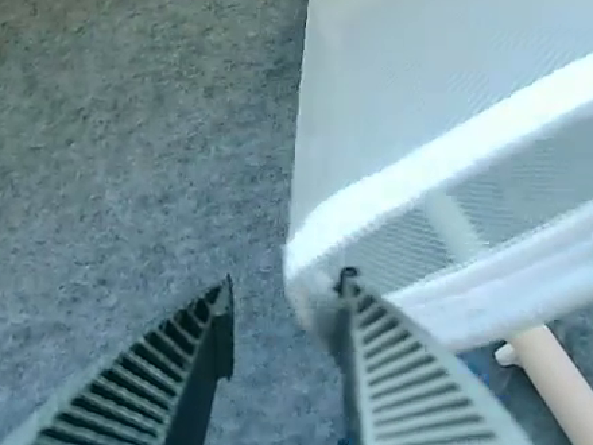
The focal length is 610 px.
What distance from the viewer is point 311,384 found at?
0.20 meters

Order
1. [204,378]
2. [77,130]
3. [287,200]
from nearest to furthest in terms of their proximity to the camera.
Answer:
[204,378], [287,200], [77,130]

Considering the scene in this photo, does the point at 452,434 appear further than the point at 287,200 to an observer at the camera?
No

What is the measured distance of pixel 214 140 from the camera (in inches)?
10.19

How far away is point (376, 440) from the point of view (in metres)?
0.09

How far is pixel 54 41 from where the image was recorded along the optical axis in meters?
0.33

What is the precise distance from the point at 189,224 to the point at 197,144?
40 mm

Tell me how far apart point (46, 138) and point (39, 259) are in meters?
0.07

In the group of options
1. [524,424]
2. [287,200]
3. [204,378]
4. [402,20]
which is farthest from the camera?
[402,20]

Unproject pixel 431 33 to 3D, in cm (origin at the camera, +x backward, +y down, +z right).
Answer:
(-24.8, -7.6, 5.4)

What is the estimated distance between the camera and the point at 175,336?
11.1 cm

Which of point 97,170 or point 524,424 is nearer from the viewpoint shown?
point 524,424

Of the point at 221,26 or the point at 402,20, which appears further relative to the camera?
the point at 221,26

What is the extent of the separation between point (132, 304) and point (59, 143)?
0.334 feet

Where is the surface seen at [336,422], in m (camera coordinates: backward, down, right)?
(-0.189, 0.061, 0.012)

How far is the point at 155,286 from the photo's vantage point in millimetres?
227

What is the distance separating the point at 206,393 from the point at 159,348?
1.3 centimetres

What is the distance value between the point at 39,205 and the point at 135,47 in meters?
0.10

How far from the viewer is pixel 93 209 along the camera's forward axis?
0.25m

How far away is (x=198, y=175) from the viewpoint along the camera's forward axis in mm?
251

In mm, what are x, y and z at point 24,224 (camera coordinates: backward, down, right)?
(-259, 1, -119)

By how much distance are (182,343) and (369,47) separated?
0.18 meters

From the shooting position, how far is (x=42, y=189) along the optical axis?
268mm
